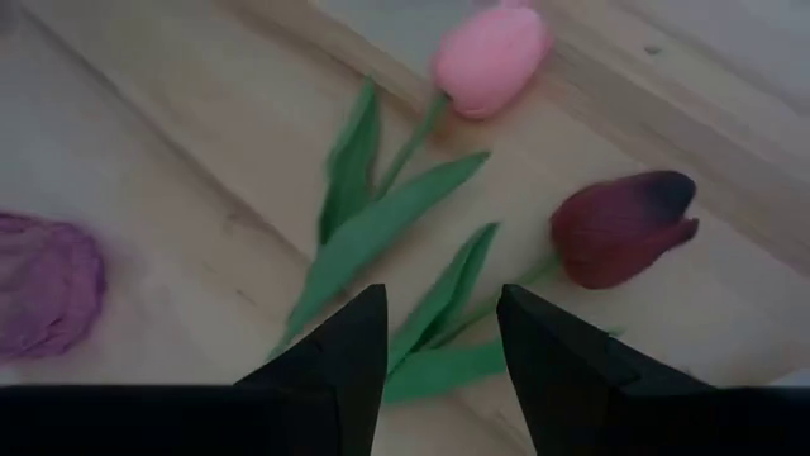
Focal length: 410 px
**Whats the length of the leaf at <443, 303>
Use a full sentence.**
The physical length of the leaf at <443, 303> comes to roughly 2.7 in.

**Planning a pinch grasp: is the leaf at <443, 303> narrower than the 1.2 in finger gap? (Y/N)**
Y

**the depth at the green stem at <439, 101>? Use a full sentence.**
The green stem at <439, 101> lies at roughly 6.7 in from the camera.

